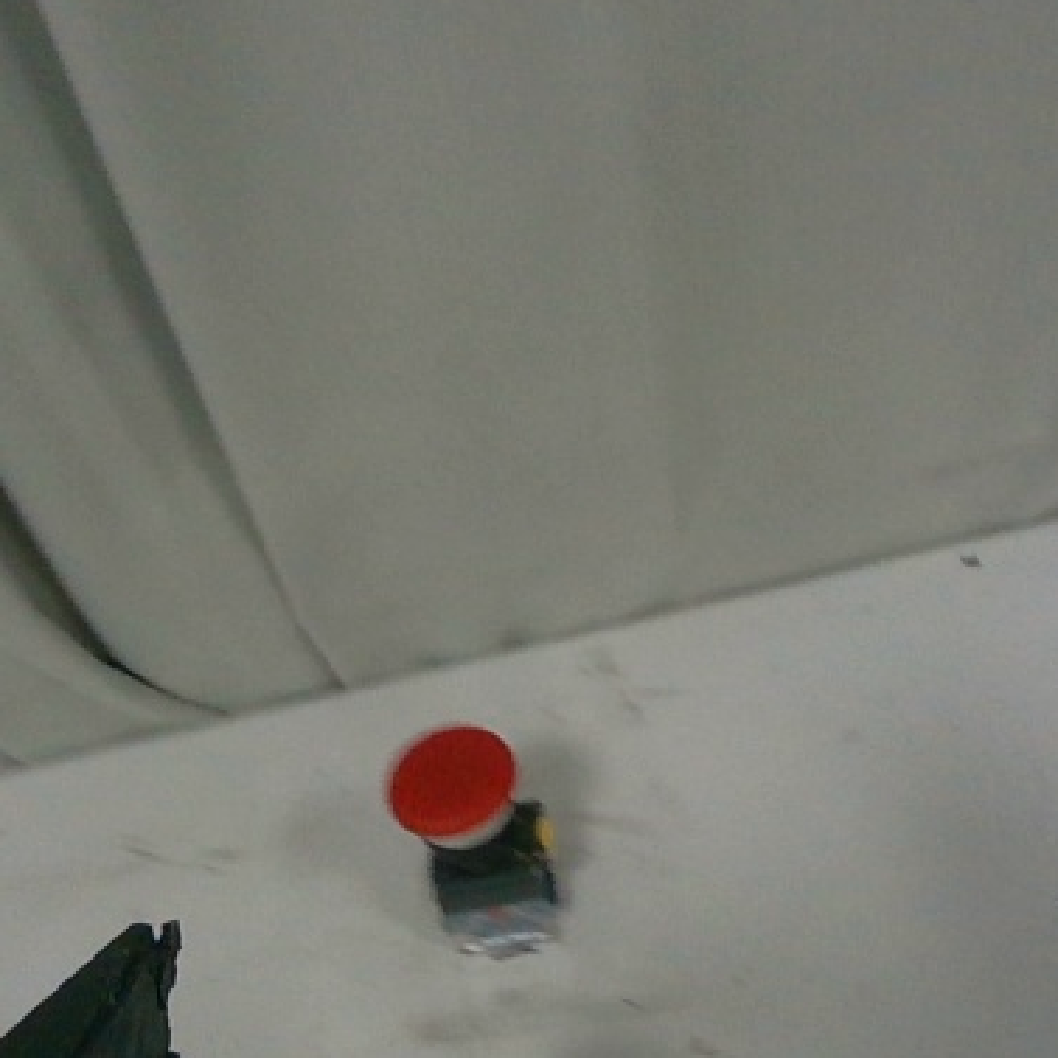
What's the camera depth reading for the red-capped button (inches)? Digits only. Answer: 12.3
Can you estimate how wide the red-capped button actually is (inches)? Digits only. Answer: 1.4
